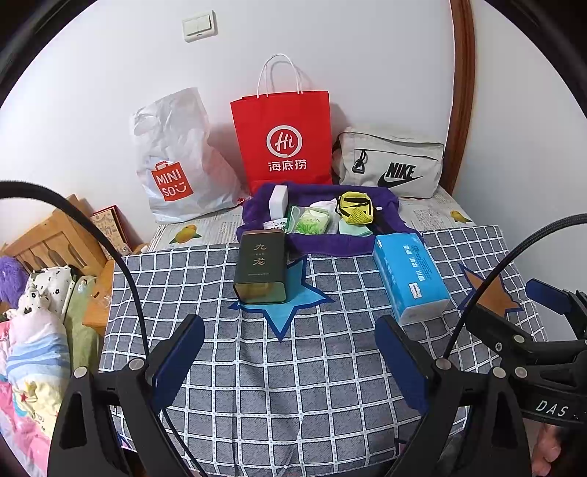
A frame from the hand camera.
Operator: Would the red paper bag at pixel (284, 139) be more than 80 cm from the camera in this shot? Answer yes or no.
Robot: no
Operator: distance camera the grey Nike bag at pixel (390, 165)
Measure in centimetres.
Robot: 51.4 cm
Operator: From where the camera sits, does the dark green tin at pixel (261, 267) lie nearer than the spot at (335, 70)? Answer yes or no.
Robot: yes
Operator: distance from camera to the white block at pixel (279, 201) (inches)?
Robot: 19.2 in
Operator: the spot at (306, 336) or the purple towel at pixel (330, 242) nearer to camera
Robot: the spot at (306, 336)
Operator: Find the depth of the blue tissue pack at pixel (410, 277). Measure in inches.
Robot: 12.2 in
